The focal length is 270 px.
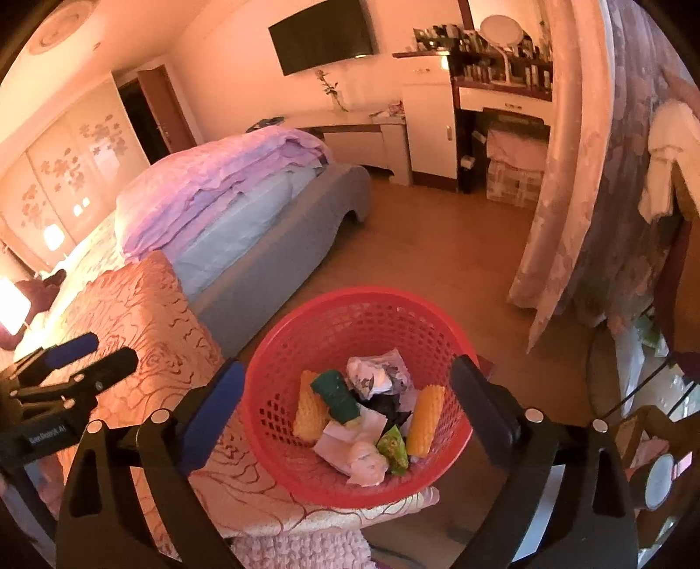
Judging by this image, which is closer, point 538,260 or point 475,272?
point 538,260

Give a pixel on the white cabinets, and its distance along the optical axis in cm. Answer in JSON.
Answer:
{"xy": [429, 131], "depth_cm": 116.6}

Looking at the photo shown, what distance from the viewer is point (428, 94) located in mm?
998

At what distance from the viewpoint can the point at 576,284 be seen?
1.886ft

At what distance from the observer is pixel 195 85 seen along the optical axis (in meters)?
2.503

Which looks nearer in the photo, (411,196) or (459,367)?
(459,367)

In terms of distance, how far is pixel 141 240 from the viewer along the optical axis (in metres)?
0.651

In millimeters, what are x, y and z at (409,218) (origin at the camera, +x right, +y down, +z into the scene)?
(302, -348, 1275)

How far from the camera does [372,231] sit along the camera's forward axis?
1.253 meters

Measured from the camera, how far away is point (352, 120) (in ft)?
4.891

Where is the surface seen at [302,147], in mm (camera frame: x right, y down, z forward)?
(-190, -597, 1021)

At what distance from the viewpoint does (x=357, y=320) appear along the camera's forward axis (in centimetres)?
28.8

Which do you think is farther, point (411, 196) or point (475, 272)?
point (411, 196)

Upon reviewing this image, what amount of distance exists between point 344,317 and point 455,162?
128.9 centimetres

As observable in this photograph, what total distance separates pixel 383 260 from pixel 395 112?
0.878 m

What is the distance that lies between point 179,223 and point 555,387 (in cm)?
127.2

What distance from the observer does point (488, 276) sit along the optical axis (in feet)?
3.037

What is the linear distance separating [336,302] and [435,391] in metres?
0.140
